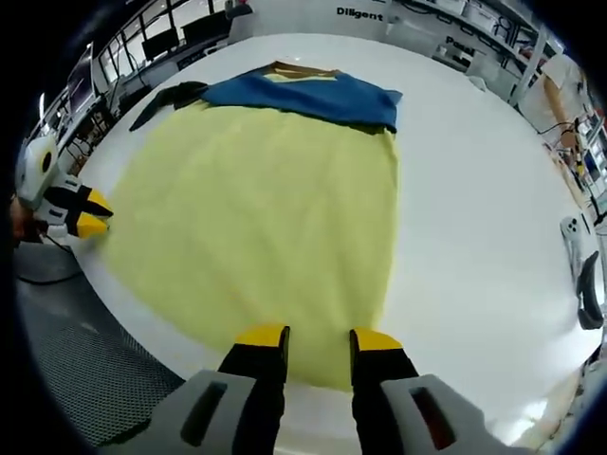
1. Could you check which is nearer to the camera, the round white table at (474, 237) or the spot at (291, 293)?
the spot at (291, 293)
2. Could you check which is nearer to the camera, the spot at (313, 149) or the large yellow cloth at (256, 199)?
the large yellow cloth at (256, 199)
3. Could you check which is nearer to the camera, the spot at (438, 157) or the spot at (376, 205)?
the spot at (376, 205)
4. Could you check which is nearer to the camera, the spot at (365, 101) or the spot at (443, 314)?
the spot at (443, 314)
